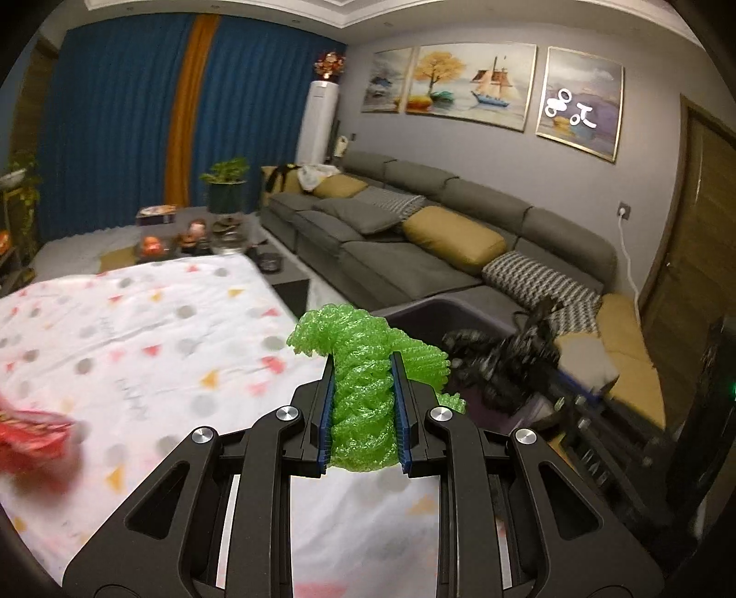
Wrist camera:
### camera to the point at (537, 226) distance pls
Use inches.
About 56.3 in.

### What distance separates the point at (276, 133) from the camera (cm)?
About 280.4 cm.

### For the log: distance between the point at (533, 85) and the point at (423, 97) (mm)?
About 1045 mm.

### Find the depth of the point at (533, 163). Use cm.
About 151.4 cm.

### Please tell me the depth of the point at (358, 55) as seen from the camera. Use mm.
About 2500 mm.

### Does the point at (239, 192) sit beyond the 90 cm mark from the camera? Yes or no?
Yes.

